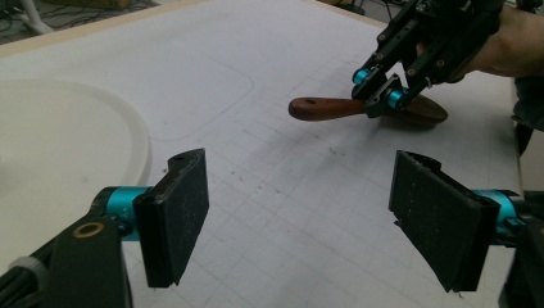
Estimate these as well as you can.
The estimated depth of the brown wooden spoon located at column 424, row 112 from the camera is 30cm.
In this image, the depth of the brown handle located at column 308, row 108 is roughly 21cm.
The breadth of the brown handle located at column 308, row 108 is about 2cm.
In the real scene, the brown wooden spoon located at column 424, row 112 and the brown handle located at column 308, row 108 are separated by 16cm, point to point.
